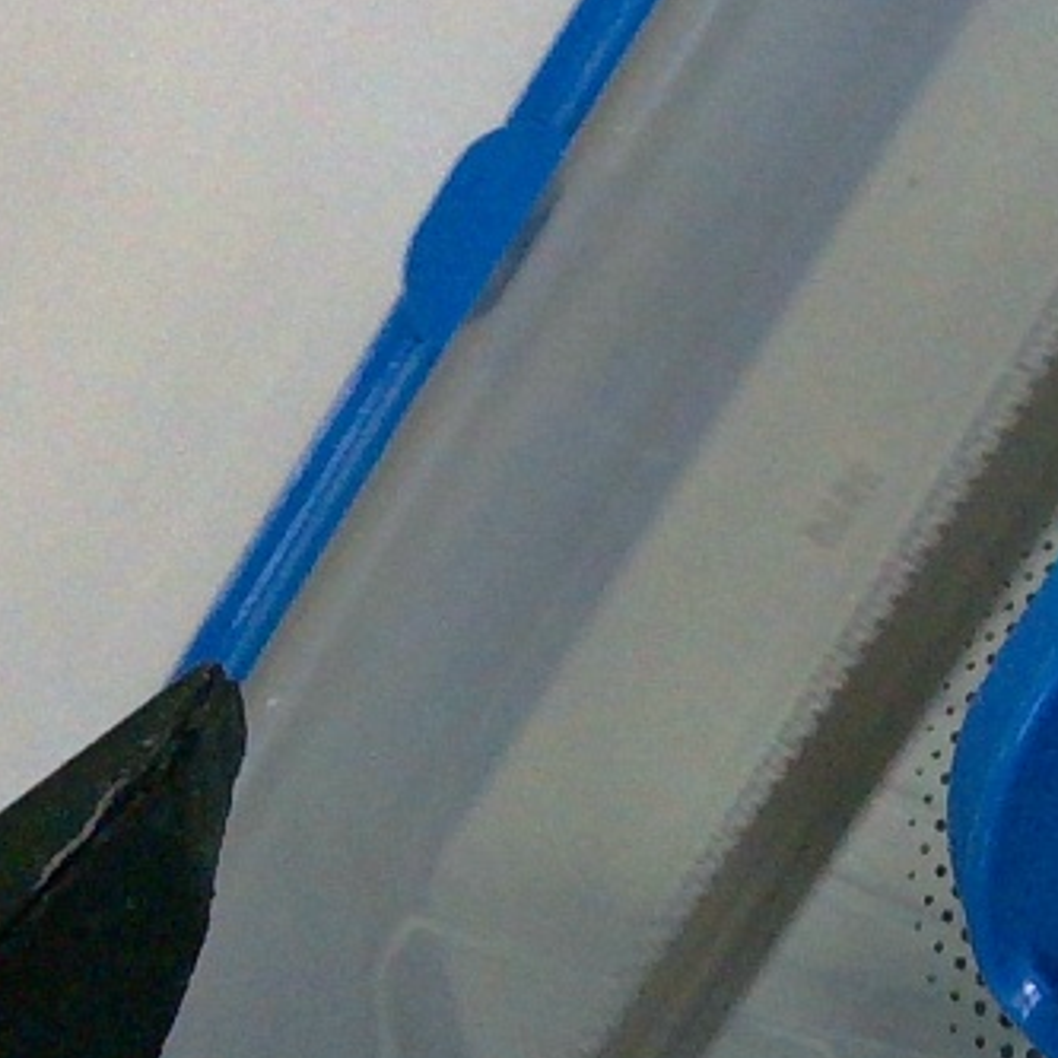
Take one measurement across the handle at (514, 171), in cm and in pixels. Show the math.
Physical size ≈ 2.7 cm
Opposite edges: (472, 147), (546, 190)
Size in pixels = √((546 - 472)² + (190 - 147)²) = 86 px
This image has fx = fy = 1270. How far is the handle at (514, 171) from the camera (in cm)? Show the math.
Depth = focal length × physical size / size in pixels = 1270 × 2.7 / 86 = 39.9 cm
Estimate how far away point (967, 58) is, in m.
0.43
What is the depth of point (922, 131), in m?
0.43
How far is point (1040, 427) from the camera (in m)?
0.14
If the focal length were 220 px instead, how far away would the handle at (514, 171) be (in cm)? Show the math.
Depth = focal length × physical size / size in pixels = 220 × 2.7 / 86 = 6.9 cm
